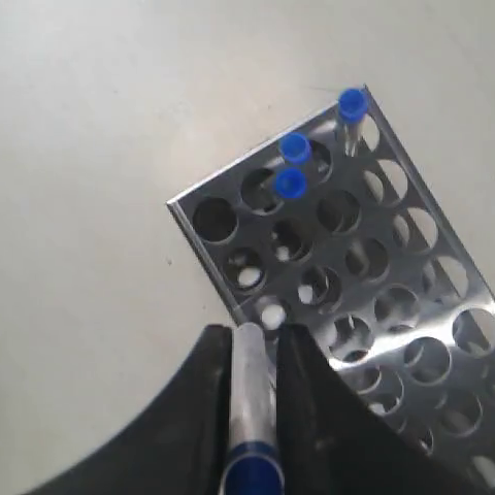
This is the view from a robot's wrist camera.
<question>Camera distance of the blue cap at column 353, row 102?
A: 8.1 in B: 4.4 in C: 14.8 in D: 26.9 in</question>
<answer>A</answer>
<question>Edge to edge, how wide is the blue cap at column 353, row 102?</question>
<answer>0.5 in.</answer>
